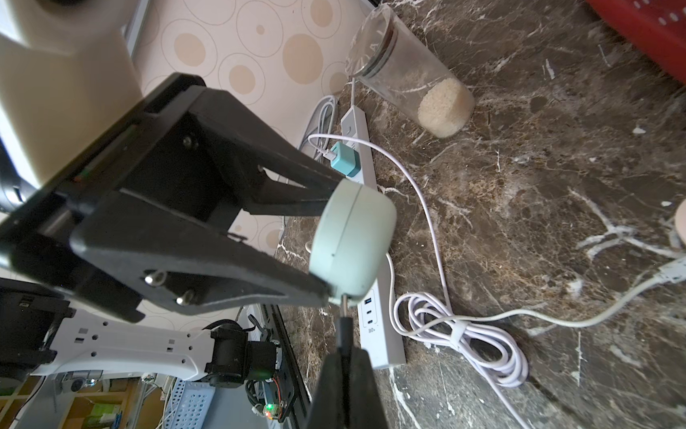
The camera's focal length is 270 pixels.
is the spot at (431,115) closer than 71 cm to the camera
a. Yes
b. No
a
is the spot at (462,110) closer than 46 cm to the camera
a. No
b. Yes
b
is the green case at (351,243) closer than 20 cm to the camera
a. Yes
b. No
a
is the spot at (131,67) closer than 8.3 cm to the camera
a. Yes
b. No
b
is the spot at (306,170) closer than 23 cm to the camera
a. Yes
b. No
a
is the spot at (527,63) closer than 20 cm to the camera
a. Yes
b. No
b
